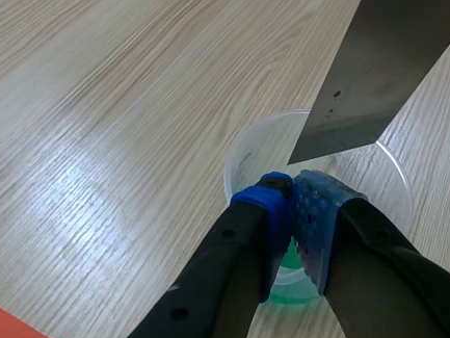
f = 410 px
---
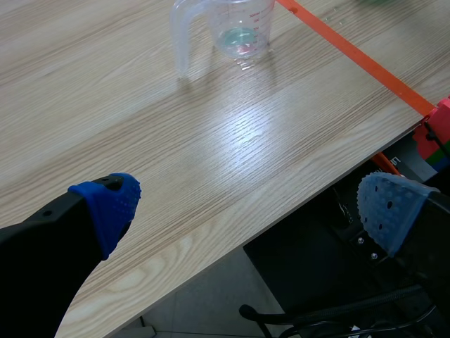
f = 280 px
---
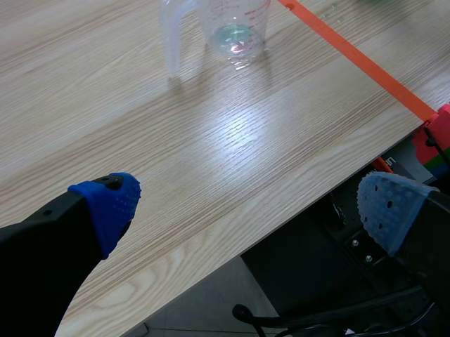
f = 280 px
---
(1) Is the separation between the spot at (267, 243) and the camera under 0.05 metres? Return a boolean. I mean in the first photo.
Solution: false
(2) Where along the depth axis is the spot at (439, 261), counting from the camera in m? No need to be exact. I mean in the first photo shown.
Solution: 0.27 metres
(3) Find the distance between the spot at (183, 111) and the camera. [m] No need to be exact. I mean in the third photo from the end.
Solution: 0.33 metres
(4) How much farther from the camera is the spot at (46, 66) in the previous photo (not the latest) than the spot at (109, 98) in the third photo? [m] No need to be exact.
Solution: 0.06 metres
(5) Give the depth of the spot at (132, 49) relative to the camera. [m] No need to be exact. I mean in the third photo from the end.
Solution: 0.36 metres
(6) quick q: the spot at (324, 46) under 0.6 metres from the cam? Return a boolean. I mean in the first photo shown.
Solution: true
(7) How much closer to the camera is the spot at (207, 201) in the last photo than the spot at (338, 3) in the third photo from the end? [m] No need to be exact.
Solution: 0.16 metres
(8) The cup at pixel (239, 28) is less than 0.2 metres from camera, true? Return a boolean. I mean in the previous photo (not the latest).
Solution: false
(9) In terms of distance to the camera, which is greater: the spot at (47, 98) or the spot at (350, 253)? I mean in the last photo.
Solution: the spot at (350, 253)
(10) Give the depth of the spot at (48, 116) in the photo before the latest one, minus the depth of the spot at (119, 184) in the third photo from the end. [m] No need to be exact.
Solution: 0.05 metres
